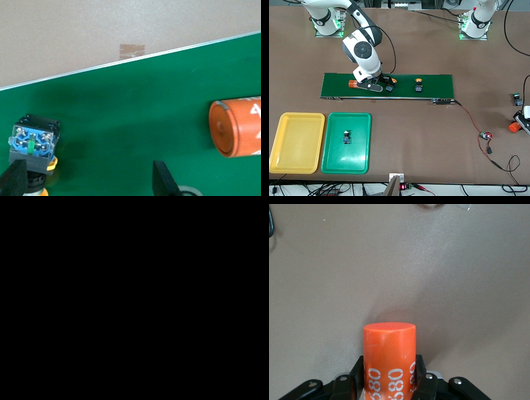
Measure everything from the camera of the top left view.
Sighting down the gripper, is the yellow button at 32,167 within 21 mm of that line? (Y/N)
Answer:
N
